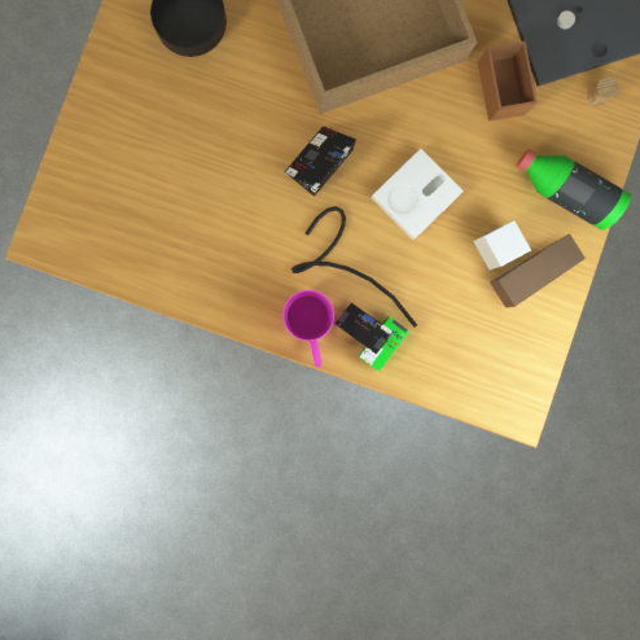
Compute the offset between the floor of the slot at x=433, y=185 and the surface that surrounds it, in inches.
0.5 in
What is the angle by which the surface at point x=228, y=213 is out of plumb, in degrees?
90°
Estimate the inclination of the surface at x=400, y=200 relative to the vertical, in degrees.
90°
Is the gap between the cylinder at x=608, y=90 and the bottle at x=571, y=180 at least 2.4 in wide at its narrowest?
yes
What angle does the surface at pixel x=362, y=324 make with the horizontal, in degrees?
22°
